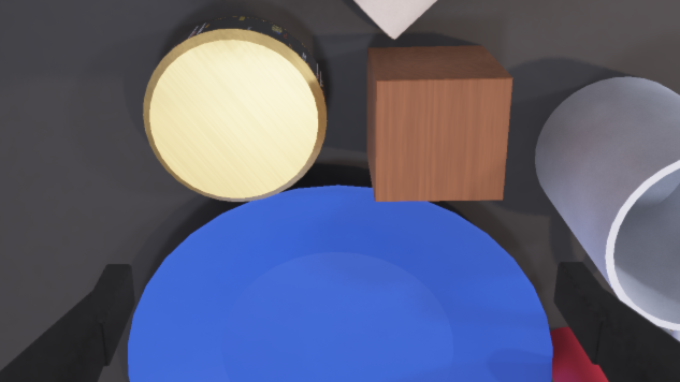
Would the gripper still be short of the mug at (608, 175) after advancing 200 millimeters in the direction it points?
Answer: no
Please report the distance between the fingertips and the cube at (436, 123). Use millimeters. Roughly is fine.
Answer: 125
Where is the cylinder at (574, 364) left-right relative to the gripper fingers, and how far in millimeters? Roughly is fine. Use signs: + is right.
Answer: +132
What is the fingertip distance to the plate at (338, 303) in millimeters? Roughly is fine.
Answer: 210
Measure the gap from the fingertips to the can at (236, 109). Use millimeters. Roughly is fine.
Answer: 145
how much do we shift the wrist sideways to center the fingers on the mug at (608, 175)
Use millimeters. Roughly is fine. Count right as positive.
Answer: +112
Should the TCP slide left or right to align with the surface at (102, 246)?
Answer: left
Would the gripper still be short of the cylinder at (574, 364) after advancing 200 millimeters in the direction it points?
Answer: no
